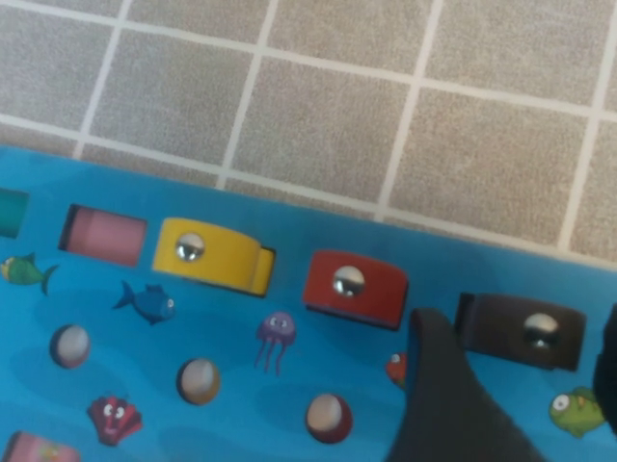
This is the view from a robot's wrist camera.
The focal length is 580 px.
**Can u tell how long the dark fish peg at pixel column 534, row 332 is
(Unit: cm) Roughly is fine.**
3

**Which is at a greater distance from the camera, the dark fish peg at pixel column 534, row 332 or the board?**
board

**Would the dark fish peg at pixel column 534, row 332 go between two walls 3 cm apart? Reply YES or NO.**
YES

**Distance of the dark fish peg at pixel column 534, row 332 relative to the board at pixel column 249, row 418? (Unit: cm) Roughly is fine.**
7

